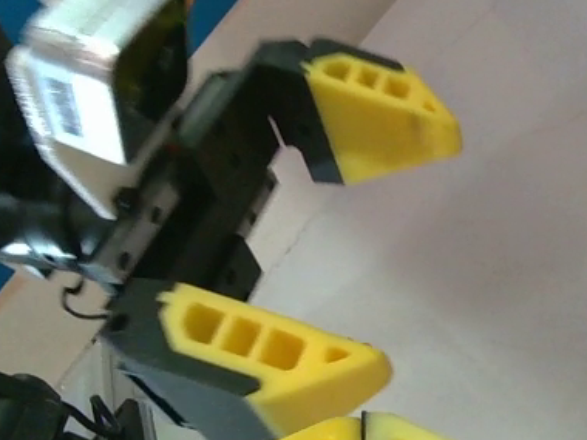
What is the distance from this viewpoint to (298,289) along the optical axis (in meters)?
0.49

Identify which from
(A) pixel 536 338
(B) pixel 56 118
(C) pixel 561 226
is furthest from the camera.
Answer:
(C) pixel 561 226

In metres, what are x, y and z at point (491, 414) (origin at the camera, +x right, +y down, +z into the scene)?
(0.098, 0.096, 0.289)

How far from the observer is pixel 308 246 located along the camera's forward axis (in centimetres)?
52.6

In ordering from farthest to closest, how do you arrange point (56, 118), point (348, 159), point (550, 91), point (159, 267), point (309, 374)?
point (550, 91) → point (348, 159) → point (159, 267) → point (56, 118) → point (309, 374)

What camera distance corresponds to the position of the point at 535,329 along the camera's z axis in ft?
0.98

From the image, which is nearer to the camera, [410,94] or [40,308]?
[410,94]

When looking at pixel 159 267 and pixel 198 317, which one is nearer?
pixel 198 317

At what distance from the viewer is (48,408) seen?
0.46 meters

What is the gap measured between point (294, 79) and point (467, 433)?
0.19 metres

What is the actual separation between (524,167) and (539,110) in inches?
1.95

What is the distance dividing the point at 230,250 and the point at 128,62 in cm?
8.8

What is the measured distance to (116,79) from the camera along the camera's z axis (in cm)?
16.1

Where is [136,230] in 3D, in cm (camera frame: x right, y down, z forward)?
(-5.0, 0.4, 20.2)

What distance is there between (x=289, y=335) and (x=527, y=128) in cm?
29.5

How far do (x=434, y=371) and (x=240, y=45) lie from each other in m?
0.51

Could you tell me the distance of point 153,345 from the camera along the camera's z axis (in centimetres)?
16.5

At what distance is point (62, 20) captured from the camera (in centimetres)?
15.7

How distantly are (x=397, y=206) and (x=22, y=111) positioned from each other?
29.2 cm

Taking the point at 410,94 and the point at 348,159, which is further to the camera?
the point at 348,159

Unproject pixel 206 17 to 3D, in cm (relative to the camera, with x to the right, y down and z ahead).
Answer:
(-9.7, -23.0, 70.6)

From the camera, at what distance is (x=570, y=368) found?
10.65 inches

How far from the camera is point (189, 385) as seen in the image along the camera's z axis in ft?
0.52
